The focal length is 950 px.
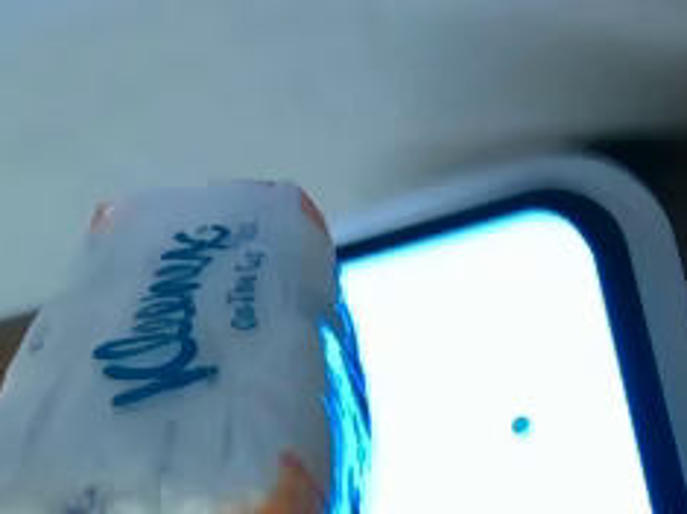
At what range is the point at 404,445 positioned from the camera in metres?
0.182

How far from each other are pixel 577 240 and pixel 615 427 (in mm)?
33

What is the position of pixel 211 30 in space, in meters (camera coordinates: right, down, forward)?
(-0.032, -0.054, 0.231)

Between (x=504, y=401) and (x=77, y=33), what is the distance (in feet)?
0.444

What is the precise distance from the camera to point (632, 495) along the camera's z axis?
0.165m

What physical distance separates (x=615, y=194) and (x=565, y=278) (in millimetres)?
18

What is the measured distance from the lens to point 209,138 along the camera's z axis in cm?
26.7

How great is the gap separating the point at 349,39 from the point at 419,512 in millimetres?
115

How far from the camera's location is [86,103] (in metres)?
0.252

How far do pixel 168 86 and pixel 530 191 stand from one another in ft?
0.353

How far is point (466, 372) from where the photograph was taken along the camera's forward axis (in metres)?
0.179

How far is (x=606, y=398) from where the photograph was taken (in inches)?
6.64

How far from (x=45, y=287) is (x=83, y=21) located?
0.144 metres

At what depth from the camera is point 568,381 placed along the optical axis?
0.563 ft

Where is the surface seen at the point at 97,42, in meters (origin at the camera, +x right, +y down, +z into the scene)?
(-0.061, -0.053, 0.232)

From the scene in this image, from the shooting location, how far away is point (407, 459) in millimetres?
181

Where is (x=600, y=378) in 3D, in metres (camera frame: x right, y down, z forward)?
(0.043, 0.021, 0.170)

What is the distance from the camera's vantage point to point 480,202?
0.185 m
